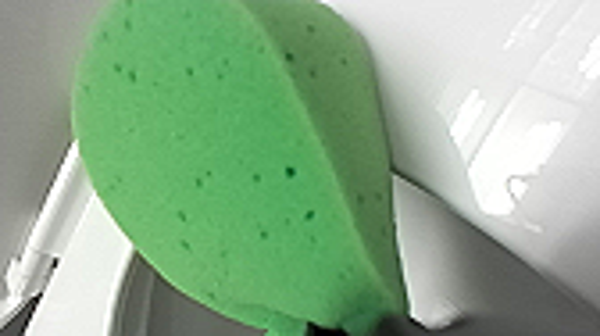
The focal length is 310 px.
Say how far the surface at 48,37 is from the surface at 23,37. In m, please.
Straight line: 0.013 m.
Depth to the surface at 23,37, please. In m, please.
Its depth is about 0.199 m.
What depth would a depth sensor at the camera report for the surface at 62,123? In m, please.
Close to 0.225 m.
Tell me the distance between the surface at 62,123 and the surface at 30,187. In m, please.
Around 0.054 m.
